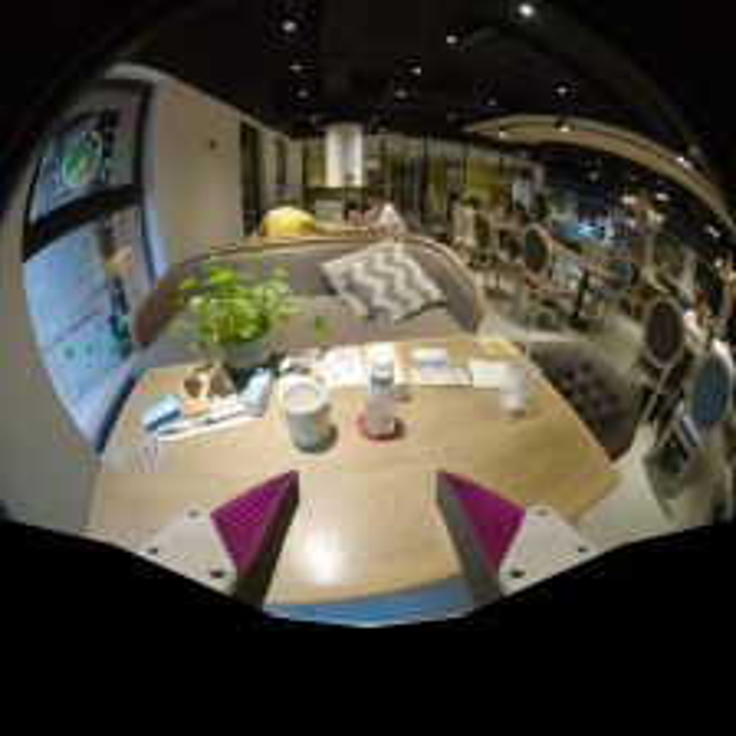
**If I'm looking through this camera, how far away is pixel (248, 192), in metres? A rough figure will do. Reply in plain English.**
It's about 3.4 m away.

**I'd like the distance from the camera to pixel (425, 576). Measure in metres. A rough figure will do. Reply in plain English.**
0.3 m or so.

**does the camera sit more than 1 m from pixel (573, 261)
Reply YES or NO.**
YES.

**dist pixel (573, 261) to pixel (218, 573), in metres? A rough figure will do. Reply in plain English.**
Approximately 3.3 m.

